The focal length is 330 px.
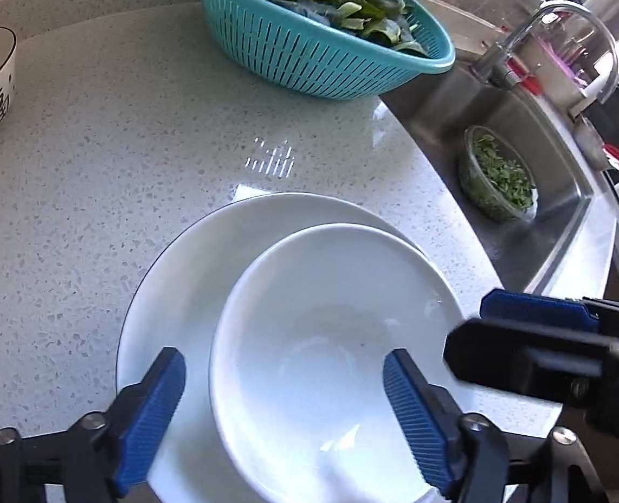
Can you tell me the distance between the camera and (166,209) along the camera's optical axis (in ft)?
0.62

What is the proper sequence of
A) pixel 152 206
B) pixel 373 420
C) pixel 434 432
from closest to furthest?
pixel 434 432 → pixel 373 420 → pixel 152 206

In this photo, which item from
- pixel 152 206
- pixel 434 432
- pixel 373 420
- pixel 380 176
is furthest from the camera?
pixel 380 176

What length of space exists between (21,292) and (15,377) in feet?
0.16

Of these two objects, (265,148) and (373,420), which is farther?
(265,148)

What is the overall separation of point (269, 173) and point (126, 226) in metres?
0.10

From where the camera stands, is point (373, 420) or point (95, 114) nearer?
point (373, 420)

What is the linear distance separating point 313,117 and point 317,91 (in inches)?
0.95

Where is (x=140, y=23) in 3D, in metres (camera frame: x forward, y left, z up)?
(0.250, 0.165, 0.237)

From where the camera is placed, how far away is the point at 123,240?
0.17 meters

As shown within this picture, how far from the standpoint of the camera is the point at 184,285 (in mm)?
127

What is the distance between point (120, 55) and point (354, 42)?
0.653 ft

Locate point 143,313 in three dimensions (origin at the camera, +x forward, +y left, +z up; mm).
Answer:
(113, 62, -23)

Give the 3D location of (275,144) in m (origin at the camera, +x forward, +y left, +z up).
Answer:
(0.243, 0.025, 0.081)

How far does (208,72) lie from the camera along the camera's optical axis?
0.25 m

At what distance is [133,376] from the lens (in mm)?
104

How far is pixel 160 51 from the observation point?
9.51 inches

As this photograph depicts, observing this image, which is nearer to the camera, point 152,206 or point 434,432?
point 434,432

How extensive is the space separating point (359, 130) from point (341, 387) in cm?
23.2

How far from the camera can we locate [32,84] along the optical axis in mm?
178

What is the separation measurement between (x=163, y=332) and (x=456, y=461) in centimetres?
10.8

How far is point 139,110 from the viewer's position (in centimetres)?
20.9

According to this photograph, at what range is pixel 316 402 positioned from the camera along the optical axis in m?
0.13
